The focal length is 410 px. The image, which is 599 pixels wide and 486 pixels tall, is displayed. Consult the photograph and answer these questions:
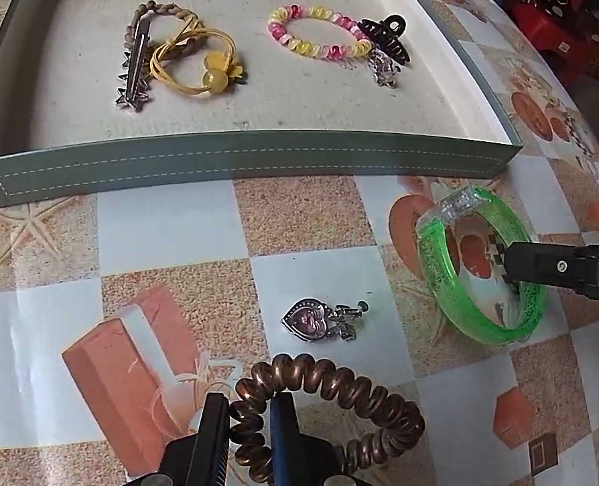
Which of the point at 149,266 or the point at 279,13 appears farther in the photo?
the point at 279,13

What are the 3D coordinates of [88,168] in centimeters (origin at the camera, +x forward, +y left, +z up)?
(15.3, 8.5, 3.3)

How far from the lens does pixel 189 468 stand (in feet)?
0.240

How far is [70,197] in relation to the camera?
0.166 meters

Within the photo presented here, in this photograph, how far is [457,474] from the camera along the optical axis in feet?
0.515

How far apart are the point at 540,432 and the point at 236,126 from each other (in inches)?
8.99

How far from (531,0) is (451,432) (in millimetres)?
1864

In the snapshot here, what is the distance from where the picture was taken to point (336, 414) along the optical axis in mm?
156

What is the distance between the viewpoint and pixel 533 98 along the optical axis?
1.058 feet

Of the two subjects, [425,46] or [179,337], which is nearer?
[179,337]

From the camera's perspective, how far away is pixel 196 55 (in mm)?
221

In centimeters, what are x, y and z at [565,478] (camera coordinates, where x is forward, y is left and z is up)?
(17.1, -15.8, -12.5)

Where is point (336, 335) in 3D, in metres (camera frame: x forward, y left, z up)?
(0.171, -0.016, -0.039)

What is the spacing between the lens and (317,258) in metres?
0.186

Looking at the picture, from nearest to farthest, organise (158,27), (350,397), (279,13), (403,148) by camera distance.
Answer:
(350,397), (403,148), (158,27), (279,13)

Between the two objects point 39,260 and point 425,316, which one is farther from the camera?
point 425,316

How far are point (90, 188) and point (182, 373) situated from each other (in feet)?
0.298

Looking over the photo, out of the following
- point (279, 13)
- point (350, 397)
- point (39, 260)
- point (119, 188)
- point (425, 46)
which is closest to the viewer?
point (350, 397)

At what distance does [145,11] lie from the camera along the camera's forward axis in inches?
8.85

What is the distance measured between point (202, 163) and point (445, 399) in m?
0.152

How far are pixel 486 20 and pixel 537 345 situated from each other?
1.175 feet

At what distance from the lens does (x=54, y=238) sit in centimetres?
15.5

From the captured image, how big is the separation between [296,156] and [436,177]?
0.094 m
